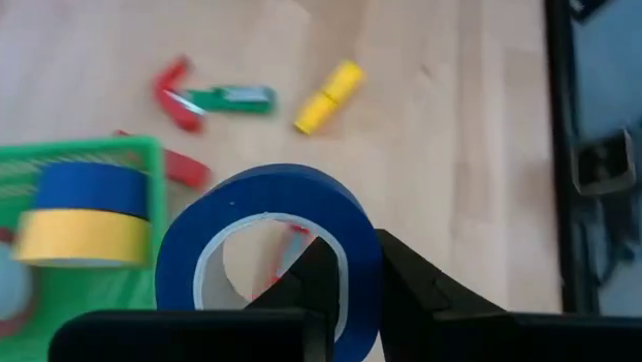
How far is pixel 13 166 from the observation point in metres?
0.187

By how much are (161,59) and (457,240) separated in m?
0.281

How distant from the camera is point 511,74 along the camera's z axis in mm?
323

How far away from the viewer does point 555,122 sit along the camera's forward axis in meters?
0.314

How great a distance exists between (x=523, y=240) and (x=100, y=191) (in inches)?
11.94

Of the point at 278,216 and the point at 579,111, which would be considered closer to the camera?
the point at 278,216

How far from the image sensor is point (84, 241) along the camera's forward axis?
6.60 inches

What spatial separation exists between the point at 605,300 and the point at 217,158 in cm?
32.7

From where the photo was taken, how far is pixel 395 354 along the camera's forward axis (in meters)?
0.077

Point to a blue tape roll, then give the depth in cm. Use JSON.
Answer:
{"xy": [267, 240], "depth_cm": 24.2}

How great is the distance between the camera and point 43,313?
0.209m

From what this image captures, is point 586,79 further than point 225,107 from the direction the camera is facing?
Yes

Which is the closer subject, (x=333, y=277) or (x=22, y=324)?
(x=333, y=277)

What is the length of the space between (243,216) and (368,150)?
0.207 metres

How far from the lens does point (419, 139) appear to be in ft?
0.939

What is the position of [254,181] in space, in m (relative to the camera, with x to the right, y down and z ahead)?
(-0.016, 0.000, 0.078)

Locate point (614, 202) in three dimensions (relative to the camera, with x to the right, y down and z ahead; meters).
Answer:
(0.227, 0.016, 0.256)

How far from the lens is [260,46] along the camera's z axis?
0.955ft
